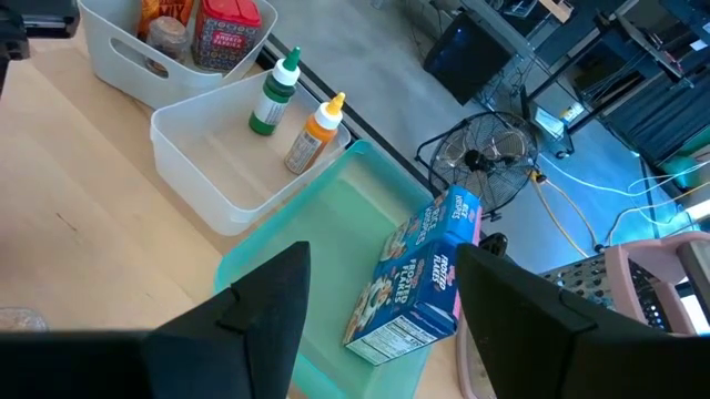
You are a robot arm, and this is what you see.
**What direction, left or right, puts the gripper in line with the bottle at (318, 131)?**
The answer is left.

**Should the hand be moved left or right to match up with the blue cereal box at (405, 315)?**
From what I can see, right.

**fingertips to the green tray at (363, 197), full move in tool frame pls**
Move 0.1cm to the right, 11.4cm down and 35.2cm forward.

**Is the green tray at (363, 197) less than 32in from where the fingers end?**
yes

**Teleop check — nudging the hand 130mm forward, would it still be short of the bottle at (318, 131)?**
yes

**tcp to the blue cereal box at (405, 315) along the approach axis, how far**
About 13.5cm.

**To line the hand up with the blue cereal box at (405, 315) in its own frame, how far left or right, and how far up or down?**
Go 3.0cm to the right and 13.0cm down.

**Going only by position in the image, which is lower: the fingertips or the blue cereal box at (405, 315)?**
In the image, the blue cereal box at (405, 315) appears lower than the fingertips.

